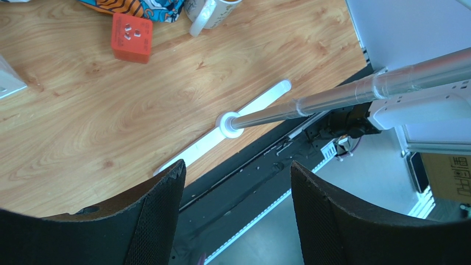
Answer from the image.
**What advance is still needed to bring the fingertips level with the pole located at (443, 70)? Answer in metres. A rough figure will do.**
Around 0.05 m to go.

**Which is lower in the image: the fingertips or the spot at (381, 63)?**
In the image, the fingertips appear lower than the spot at (381, 63).

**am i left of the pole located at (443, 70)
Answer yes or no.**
yes

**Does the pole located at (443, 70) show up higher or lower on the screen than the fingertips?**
In the frame, the pole located at (443, 70) appears higher than the fingertips.

